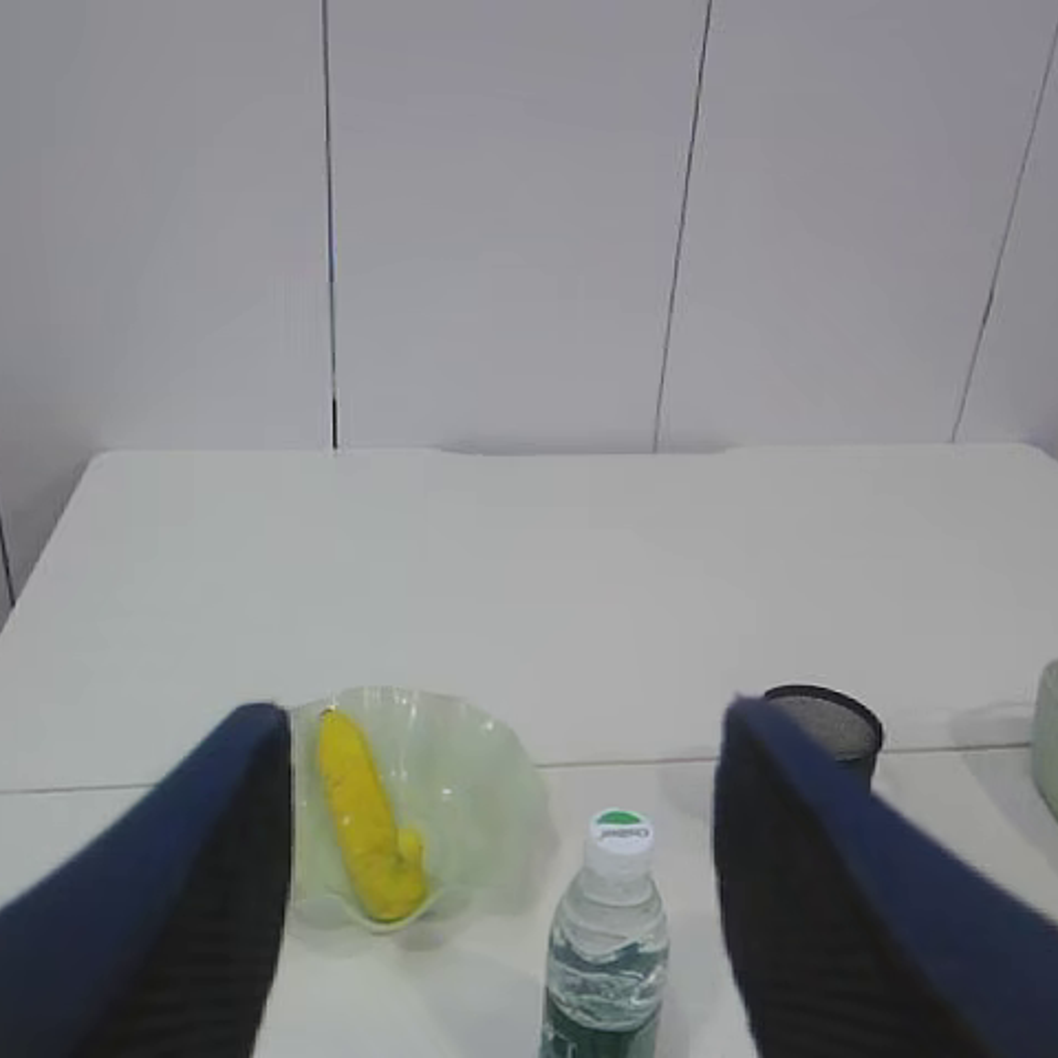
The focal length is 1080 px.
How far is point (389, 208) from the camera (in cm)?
121.1
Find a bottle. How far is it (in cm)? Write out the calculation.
Location: (607, 957)
Edge pixels: (552, 931), (666, 939)
Apparent size = sqrt((666 - 552)^2 + (939 - 931)^2) = 114 px
Physical size: about 5.5 cm
Depth = focal length * physical size / apparent size = 1080 * 5.5 / 114 = 52.1 cm
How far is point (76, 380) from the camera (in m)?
1.26
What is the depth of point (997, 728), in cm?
89.2
